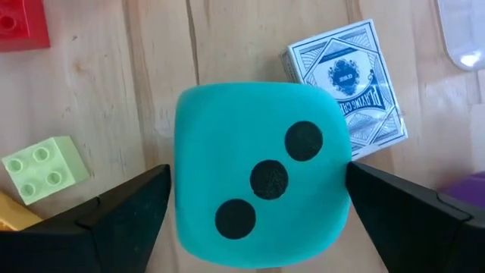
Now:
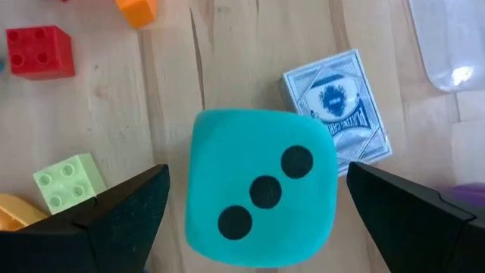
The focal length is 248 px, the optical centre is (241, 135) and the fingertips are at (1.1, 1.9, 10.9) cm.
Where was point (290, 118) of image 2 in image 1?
[295, 90]
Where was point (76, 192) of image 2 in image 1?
[53, 180]
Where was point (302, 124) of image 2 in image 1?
[309, 96]
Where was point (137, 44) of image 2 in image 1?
[121, 12]
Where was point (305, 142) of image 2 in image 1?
[313, 118]
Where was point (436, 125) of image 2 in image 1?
[455, 107]
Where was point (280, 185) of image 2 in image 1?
[286, 170]
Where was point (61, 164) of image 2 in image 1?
[33, 148]
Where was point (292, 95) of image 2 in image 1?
[297, 71]
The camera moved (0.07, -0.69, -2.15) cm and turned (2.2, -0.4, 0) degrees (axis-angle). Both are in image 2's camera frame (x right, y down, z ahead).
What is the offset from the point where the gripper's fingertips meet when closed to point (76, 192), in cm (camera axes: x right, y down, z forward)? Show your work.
Match in image 1: (53, 180)
Lens distortion: small
Corrected for the turn = (53, 180) rotated by (-2.2, 0.4, 0) degrees = (54, 190)
Disparity in x = 54 - 76 = -22 px
Pixels from centre = 54 - 241 = -187 px
Depth = (focal length * move right - pixels from centre * move ahead) / disparity = (248 * 0.07 - (-187) * (-2.15)) / (-22) = (17.36 - 402.05) / (-22) = -384.69 / (-22) = 17.5 cm
Right of the camera = (x - centre x) * depth / focal length = (76 - 241) * 17.5 / 248 = -11.6 cm
Down from the camera = (y - centre y) * depth / focal length = (192 - 135) * 17.5 / 248 = 4.0 cm
From the fingertips = (right, down, depth) - fingertips = (-11.6, 4.0, 17.5) - (1.1, 1.9, 10.9) = (-12.7, 2.1, 6.6) cm
Between the fingers? no
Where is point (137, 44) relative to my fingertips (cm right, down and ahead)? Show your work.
Match in image 1: (121, 12)
Lens distortion: small
Corrected for the turn = (121, 12) rotated by (-2.2, 0.4, 0) degrees = (125, 24)
Disparity in y = 24 - 44 = -20 px
Pixels from centre = 24 - 135 = -111 px
Depth = (focal length * move down - pixels from centre * move ahead) / disparity = (248 * (-0.69) - (-111) * (-2.15)) / (-20) = (-171.12 - 238.65) / (-20) = -409.77 / (-20) = 20.5 cm
Right of the camera = (x - centre x) * depth / focal length = (137 - 241) * 20.5 / 248 = -8.6 cm
Down from the camera = (y - centre y) * depth / focal length = (44 - 135) * 20.5 / 248 = -7.5 cm
From the fingertips = (right, down, depth) - fingertips = (-8.6, -7.5, 20.5) - (1.1, 1.9, 10.9) = (-9.7, -9.4, 9.6) cm
Between the fingers? no
